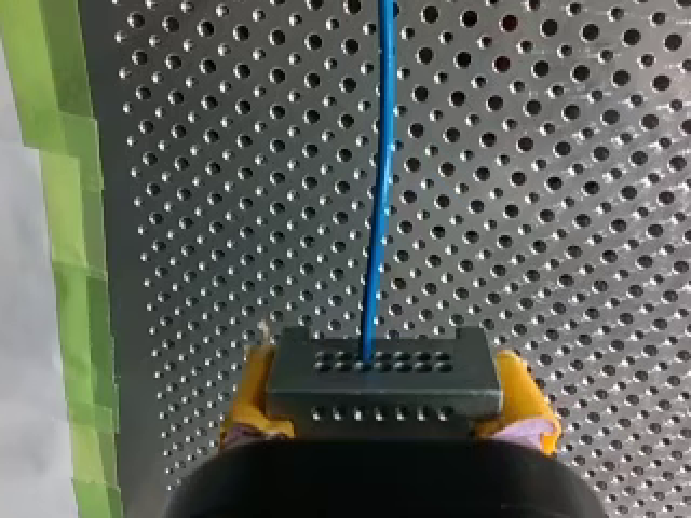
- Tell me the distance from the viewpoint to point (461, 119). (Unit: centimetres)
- 35.6 cm
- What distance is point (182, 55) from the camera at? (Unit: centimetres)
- 37.1 cm
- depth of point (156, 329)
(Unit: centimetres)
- 47.1 cm
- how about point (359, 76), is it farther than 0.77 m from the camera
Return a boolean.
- false
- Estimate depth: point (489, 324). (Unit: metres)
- 0.418 m
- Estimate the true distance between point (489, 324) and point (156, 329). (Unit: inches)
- 9.2 in
